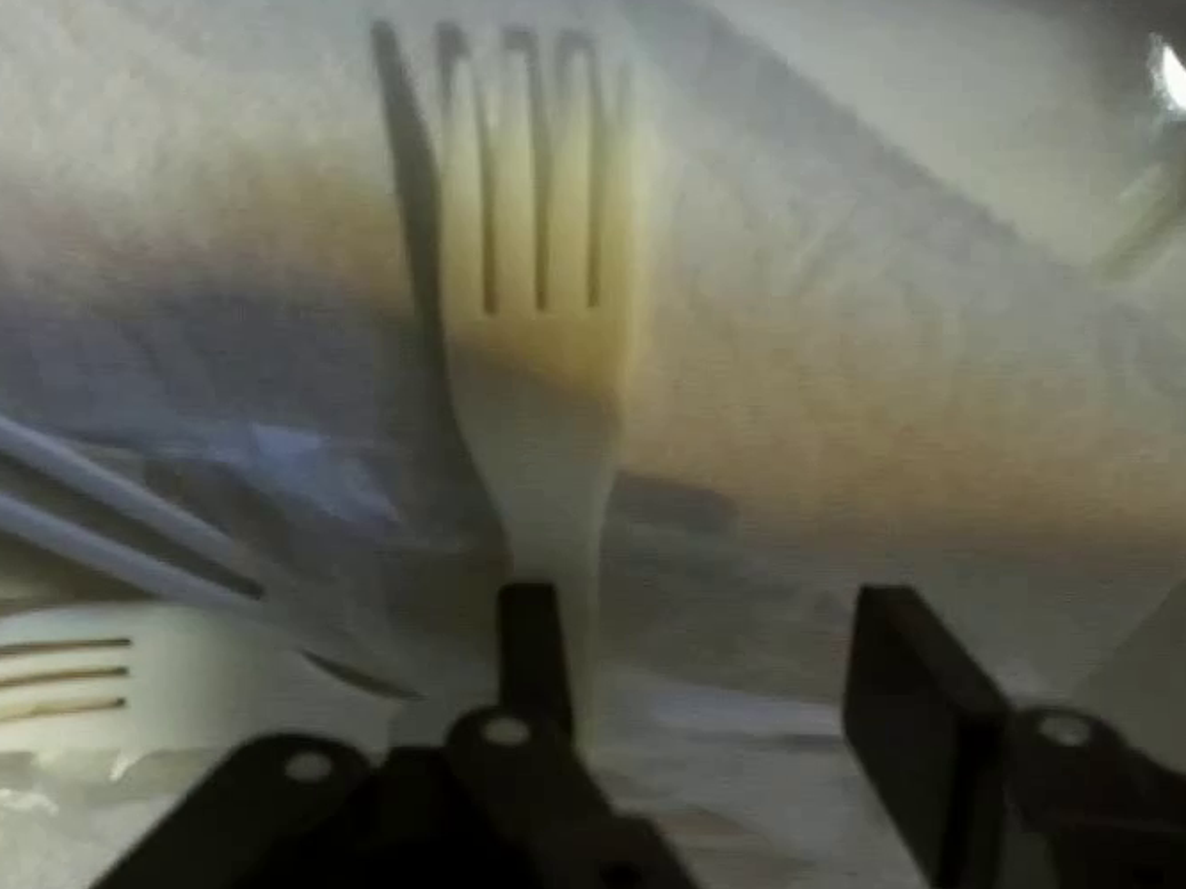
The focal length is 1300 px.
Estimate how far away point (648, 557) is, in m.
0.162
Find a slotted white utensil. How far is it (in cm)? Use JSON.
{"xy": [130, 678], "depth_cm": 15.1}
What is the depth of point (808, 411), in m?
0.150
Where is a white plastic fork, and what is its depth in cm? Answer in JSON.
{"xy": [534, 269], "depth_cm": 13.6}
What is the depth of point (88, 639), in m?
0.147
